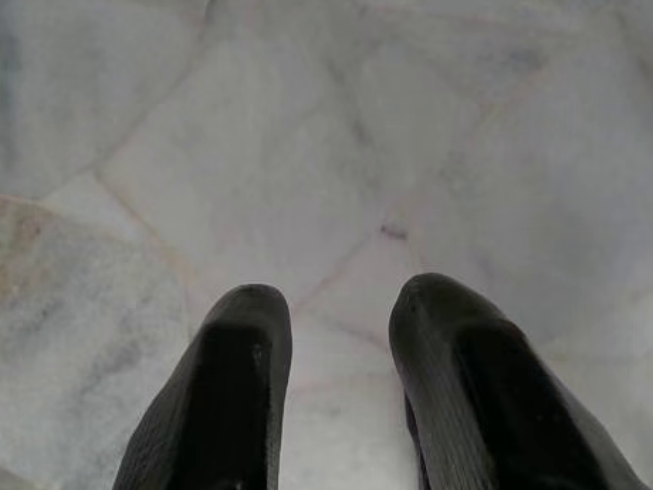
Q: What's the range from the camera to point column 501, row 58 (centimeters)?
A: approximately 70.8 cm
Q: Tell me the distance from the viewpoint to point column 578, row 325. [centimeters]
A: approximately 65.7 cm
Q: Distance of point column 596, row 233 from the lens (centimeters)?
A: approximately 67.0 cm
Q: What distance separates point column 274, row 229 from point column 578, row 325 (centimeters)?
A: approximately 36.7 cm
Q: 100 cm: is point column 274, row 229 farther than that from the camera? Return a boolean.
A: false
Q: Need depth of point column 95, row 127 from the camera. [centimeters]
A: approximately 75.4 cm
